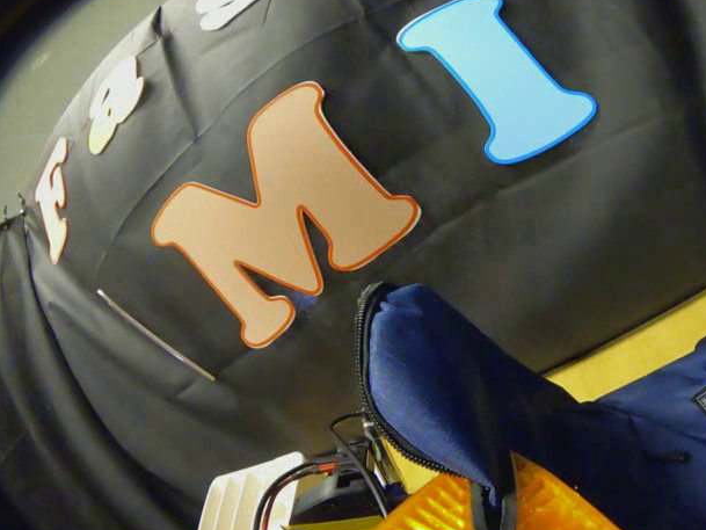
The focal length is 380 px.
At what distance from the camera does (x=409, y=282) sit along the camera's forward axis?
49.4cm

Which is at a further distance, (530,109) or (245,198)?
(245,198)

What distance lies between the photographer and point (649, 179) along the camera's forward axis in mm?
340

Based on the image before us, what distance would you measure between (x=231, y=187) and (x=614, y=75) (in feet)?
1.732

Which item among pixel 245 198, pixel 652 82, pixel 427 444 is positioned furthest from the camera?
pixel 245 198

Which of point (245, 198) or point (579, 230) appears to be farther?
point (245, 198)

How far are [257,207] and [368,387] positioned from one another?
1.446 ft

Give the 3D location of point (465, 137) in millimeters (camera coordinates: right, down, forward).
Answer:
(121, -175, 406)

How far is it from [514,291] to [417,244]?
0.147 metres

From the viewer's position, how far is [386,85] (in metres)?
0.418

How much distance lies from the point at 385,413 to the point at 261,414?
0.667 metres

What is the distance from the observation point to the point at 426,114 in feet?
1.353

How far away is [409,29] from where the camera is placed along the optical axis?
38.7cm

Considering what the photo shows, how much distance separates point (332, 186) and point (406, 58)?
0.673ft

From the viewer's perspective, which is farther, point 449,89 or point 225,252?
point 225,252

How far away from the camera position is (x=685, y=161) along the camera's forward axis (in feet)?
1.025

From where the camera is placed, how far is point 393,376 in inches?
4.48

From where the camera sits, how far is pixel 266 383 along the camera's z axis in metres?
0.648

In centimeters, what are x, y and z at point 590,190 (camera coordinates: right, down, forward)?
(27.7, -11.2, 37.4)

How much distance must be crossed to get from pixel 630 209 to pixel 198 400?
2.865 feet

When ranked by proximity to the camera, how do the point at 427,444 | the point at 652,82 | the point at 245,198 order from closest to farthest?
the point at 427,444
the point at 652,82
the point at 245,198

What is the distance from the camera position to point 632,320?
0.411 meters

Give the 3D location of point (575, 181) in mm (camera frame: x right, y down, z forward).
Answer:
(256, -123, 378)
